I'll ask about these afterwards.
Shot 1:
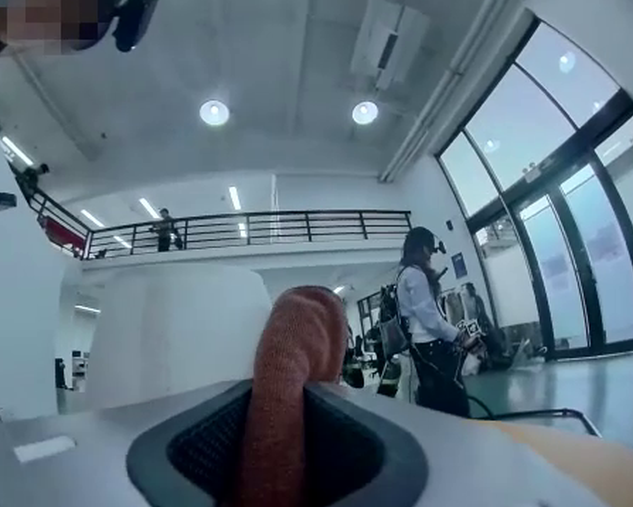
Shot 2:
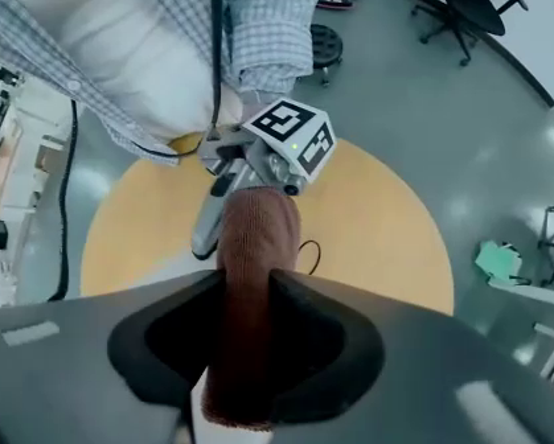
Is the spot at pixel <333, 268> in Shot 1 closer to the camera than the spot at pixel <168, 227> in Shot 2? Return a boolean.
False
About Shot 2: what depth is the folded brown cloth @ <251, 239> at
0.4 ft.
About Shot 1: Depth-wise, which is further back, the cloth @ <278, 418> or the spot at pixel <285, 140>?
The spot at pixel <285, 140>.
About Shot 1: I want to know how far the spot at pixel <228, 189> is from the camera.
15.9 ft.
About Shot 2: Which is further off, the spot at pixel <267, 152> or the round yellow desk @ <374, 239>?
The round yellow desk @ <374, 239>.
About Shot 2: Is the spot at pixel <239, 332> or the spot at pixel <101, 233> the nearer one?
The spot at pixel <239, 332>.
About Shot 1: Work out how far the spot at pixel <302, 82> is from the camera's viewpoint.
11.9 ft.
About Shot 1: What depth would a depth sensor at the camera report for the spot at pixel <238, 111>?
12.8 ft.
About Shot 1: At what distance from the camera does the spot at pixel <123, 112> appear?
9.7 ft.
